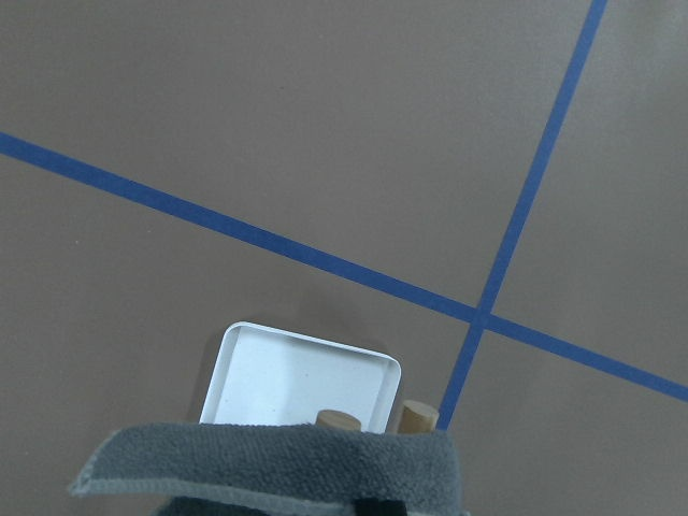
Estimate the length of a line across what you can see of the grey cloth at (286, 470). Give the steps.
Real size ≈ 12.5 cm
Edge pixels: (84, 468), (458, 472)
Apparent size = √((458 − 84)² + (472 − 468)²) = 374 px
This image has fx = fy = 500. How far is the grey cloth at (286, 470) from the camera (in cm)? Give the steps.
Distance = focal length × real size / apparent size = 500 × 12.5 / 374 = 16.7 cm
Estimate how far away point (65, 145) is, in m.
0.251
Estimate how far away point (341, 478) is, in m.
0.151
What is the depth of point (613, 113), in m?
0.321
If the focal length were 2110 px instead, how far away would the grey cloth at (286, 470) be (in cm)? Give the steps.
Distance = focal length × real size / apparent size = 2110 × 12.5 / 374 = 70.5 cm
